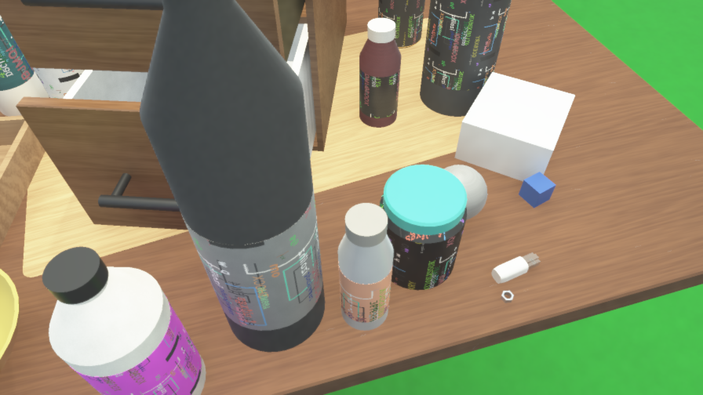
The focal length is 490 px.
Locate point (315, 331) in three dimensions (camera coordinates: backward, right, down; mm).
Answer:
(-423, -31, 117)

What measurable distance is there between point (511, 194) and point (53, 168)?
0.52 meters

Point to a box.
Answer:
[513,126]

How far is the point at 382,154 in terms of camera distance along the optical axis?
56.9 centimetres

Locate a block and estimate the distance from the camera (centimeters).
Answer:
(537, 190), 49.9 centimeters

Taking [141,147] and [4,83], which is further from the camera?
[4,83]

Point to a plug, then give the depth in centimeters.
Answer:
(515, 268), 44.7 centimeters

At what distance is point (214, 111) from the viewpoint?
230 millimetres

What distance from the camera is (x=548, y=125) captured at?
0.52m

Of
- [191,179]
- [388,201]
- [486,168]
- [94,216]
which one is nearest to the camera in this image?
[191,179]

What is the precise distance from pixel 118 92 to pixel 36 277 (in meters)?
0.20

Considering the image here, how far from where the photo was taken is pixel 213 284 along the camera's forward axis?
14.07 inches

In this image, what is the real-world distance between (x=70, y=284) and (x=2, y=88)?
46.3cm

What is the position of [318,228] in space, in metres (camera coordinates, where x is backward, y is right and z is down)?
(-0.498, -0.033, 0.032)

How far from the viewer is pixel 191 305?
441 mm

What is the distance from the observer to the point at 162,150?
0.815 feet

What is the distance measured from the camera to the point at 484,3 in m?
0.50

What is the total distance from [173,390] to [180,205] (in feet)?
0.49

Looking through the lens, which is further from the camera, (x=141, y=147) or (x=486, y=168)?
(x=486, y=168)

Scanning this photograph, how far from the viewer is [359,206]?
0.35 metres

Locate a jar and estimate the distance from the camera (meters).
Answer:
[424, 224], 0.376 meters
